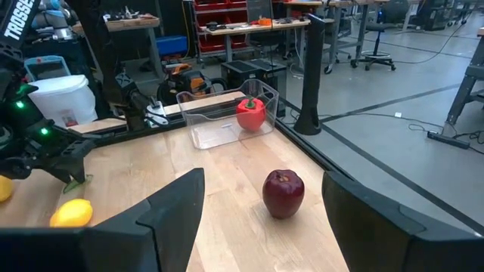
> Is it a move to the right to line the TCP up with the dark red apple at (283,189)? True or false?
True
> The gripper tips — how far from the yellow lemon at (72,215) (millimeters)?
It measures 440 millimeters.
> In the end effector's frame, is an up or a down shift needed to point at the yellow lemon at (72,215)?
You'd move down.
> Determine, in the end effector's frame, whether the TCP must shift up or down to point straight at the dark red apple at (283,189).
Move the gripper down.
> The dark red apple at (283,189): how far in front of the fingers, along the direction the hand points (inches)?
Roughly 9.5 inches.
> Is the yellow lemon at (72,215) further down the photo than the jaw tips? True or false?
True.
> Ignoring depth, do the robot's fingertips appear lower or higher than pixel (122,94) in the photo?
In the photo, the robot's fingertips appear lower than pixel (122,94).
